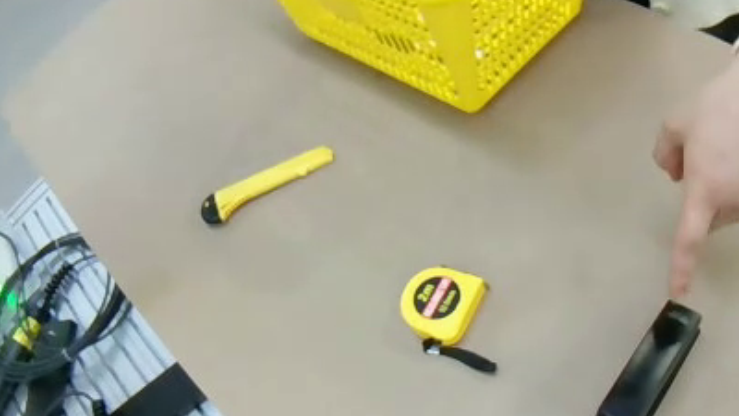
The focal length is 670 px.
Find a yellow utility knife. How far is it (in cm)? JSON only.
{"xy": [226, 200], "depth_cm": 64.1}
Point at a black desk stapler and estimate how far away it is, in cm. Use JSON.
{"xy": [636, 394], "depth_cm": 43.7}
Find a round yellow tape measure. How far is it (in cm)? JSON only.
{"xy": [440, 298], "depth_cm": 53.0}
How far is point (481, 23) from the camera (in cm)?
54.0
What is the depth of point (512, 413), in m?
0.493
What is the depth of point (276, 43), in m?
0.781
